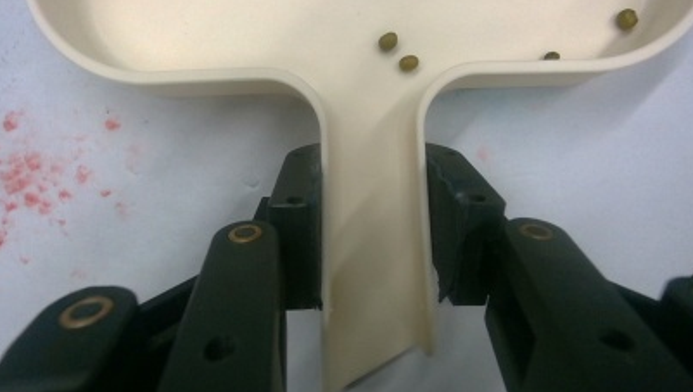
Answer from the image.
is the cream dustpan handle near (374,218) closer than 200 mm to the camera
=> yes
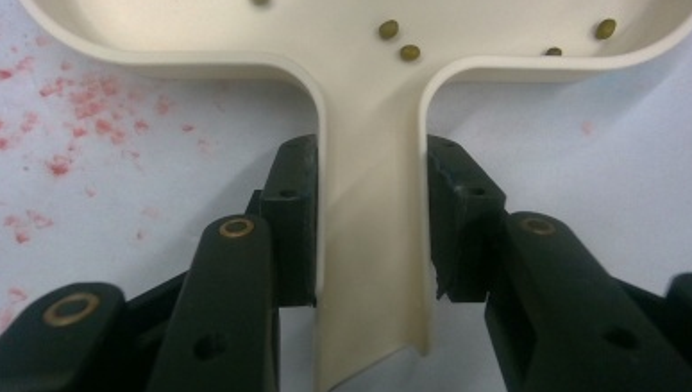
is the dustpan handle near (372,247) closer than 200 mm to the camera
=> yes
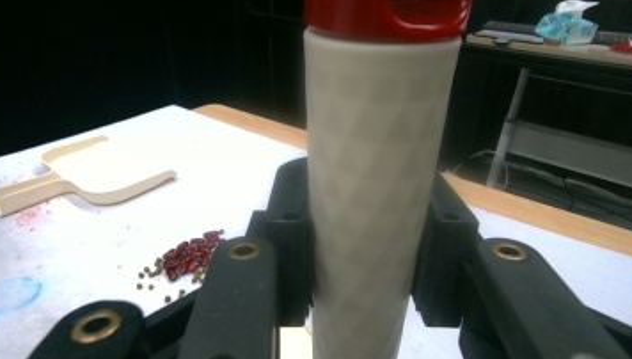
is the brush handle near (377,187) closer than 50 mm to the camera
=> no
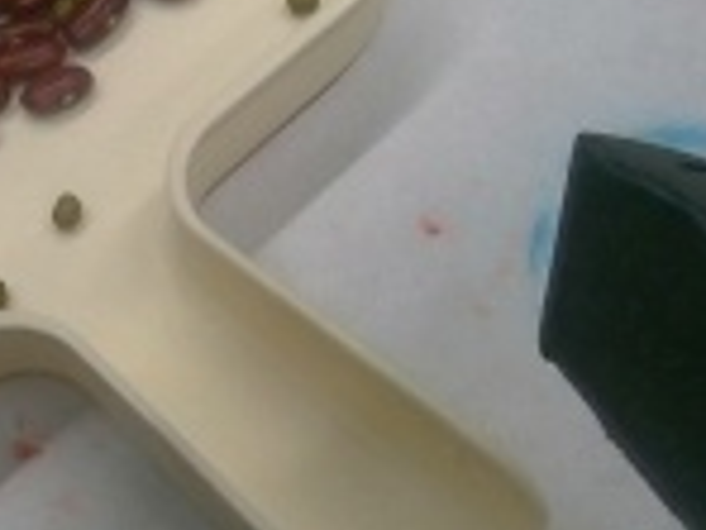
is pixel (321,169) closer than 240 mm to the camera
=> yes
